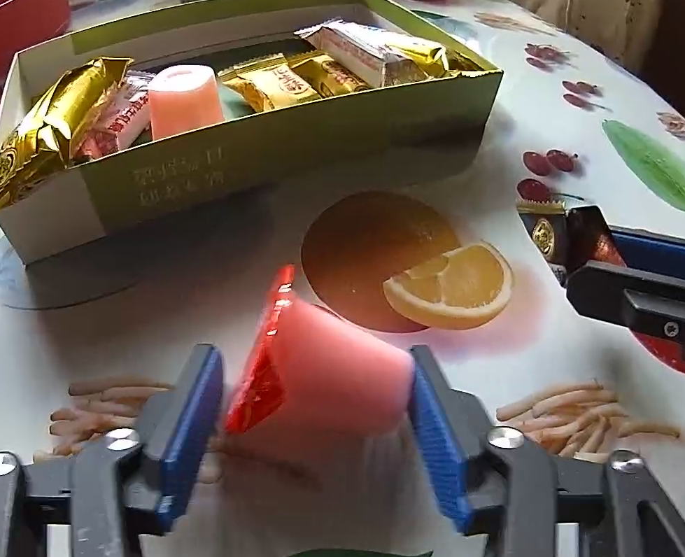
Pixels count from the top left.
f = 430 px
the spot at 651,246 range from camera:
5.0in.
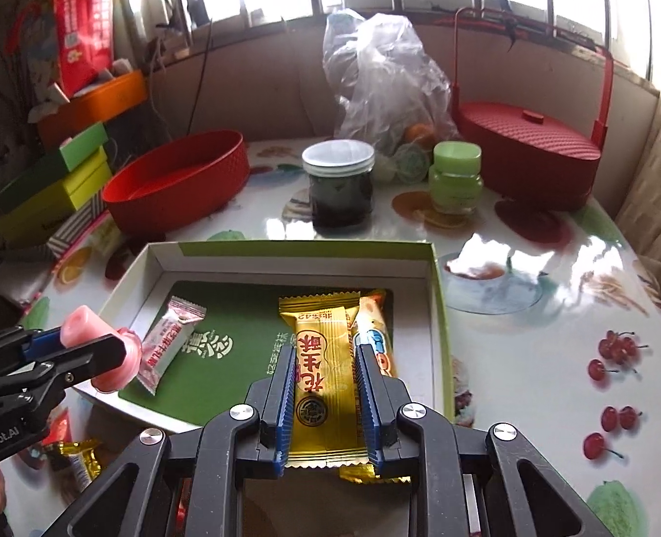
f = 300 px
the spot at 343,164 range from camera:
10.1in.
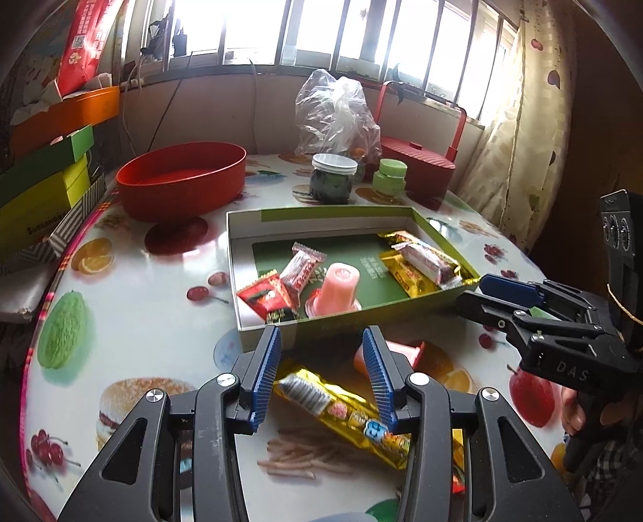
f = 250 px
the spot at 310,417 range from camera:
5.7in.
